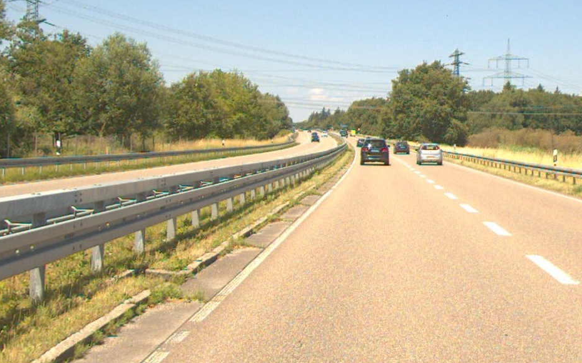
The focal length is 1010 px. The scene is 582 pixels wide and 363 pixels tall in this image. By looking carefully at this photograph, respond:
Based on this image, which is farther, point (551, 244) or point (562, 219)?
point (562, 219)

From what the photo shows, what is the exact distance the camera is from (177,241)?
48.0 ft

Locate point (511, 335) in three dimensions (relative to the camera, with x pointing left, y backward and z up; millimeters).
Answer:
(-1741, -7898, -1168)

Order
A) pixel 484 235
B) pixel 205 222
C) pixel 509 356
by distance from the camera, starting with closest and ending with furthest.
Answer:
1. pixel 509 356
2. pixel 484 235
3. pixel 205 222

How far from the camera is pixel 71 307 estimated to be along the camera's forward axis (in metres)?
8.74

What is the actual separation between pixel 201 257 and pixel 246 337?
4.71 meters

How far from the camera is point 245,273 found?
11648 millimetres

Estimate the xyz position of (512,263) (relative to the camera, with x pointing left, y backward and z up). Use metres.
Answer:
(-2.79, -12.59, -0.99)

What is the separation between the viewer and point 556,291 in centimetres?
1017

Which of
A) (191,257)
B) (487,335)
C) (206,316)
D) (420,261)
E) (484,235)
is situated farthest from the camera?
(484,235)

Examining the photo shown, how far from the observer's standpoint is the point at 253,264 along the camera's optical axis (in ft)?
41.2

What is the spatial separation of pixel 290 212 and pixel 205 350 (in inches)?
555

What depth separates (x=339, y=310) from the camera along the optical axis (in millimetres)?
9117

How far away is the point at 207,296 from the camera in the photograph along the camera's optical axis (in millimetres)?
9964

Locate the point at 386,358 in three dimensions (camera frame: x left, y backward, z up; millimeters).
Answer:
(-670, -7107, -1183)

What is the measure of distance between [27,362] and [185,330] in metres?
1.79

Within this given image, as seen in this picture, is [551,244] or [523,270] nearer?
[523,270]

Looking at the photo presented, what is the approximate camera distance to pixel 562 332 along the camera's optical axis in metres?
8.00

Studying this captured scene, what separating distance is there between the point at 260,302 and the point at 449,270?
3.05m

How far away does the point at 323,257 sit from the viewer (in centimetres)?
1339

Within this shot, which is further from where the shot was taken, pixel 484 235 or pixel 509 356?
pixel 484 235

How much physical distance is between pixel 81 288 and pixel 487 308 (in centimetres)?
384

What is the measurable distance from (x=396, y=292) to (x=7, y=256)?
3.93 meters
